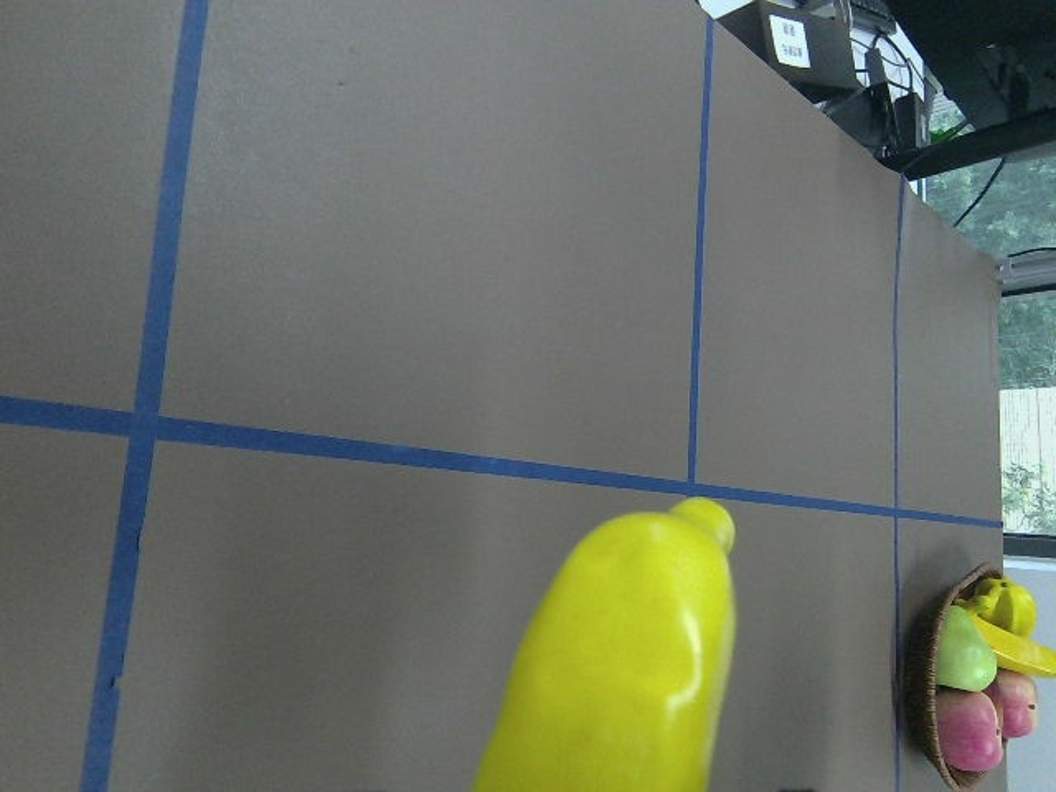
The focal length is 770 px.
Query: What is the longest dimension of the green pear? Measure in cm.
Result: 7.6 centimetres.
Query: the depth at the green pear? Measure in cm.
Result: Depth: 78.4 centimetres.
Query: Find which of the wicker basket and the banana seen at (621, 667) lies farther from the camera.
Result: The wicker basket lies farther out.
